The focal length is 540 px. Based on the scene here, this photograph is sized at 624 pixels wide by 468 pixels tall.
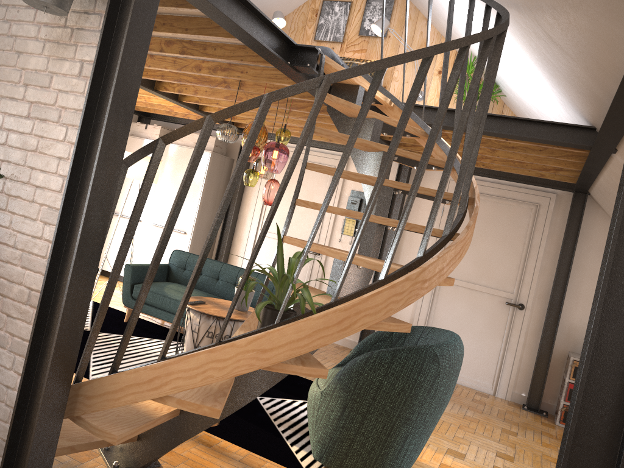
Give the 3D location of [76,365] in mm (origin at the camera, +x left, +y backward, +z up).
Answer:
(1758, -4031, -1156)

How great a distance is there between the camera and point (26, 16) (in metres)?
2.47

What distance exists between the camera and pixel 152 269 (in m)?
2.27

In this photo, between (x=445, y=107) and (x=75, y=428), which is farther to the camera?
(x=75, y=428)

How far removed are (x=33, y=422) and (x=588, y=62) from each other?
3139mm

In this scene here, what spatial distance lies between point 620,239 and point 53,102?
222 centimetres

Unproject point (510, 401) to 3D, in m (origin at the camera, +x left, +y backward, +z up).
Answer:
(-2.15, -5.83, -2.06)

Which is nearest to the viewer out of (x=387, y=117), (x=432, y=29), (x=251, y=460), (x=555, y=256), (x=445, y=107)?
(x=445, y=107)

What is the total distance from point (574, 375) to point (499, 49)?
3.85 m

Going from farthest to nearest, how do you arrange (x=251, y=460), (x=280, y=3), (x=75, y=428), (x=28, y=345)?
1. (x=280, y=3)
2. (x=251, y=460)
3. (x=75, y=428)
4. (x=28, y=345)

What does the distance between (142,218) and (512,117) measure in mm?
5149

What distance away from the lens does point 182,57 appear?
4.36 meters

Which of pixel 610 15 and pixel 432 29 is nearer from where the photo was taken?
pixel 610 15

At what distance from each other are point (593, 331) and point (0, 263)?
2.32 metres

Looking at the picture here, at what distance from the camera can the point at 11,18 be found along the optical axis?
98.7 inches

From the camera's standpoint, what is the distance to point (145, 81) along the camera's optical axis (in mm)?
5388

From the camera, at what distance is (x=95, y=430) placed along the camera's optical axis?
2263 millimetres

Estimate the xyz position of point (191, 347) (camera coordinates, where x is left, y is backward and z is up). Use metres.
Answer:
(0.91, -4.07, -1.02)

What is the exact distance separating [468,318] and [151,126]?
4.84 m

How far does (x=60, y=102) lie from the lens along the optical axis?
2.33 meters

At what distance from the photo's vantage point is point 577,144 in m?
3.68

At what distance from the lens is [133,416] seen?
2.43 metres

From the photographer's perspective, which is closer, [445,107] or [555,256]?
[445,107]
